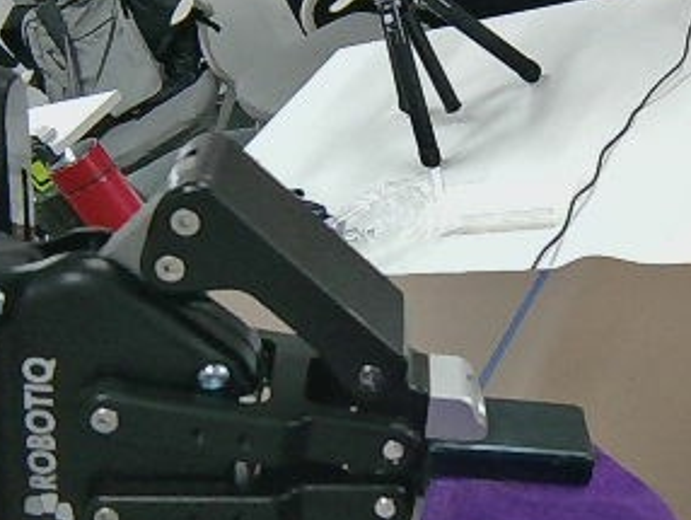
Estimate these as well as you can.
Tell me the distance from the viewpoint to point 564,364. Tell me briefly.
30.2 in.
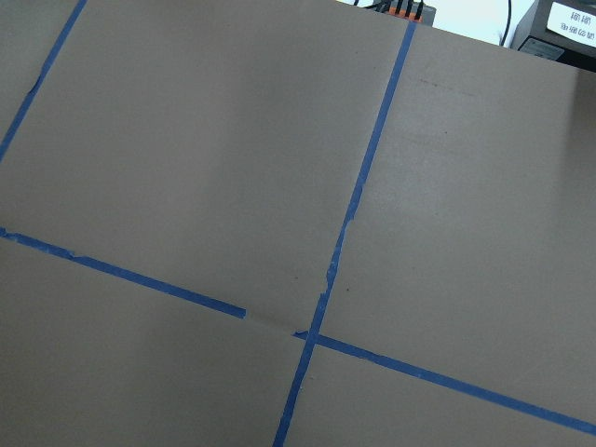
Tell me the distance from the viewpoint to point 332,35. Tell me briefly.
20.9 in.
